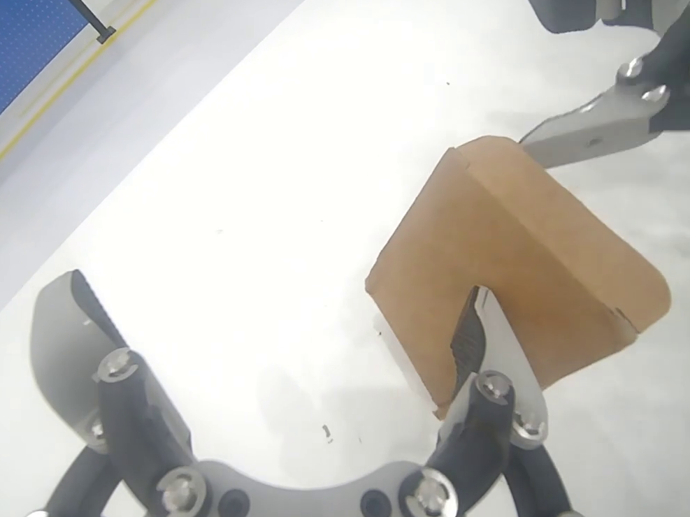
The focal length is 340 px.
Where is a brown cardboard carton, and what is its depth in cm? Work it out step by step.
Location: (492, 220)
Edges: (441, 159), (568, 374)
Apparent size = sqrt((568 - 441)**2 + (374 - 159)**2) = 250 px
Real size ~ 8.7 cm
Distance from the camera = focal length * real size / apparent size = 340 * 8.7 / 250 = 11.8 cm
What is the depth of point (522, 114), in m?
0.262
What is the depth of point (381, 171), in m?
0.289
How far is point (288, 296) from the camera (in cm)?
27.6
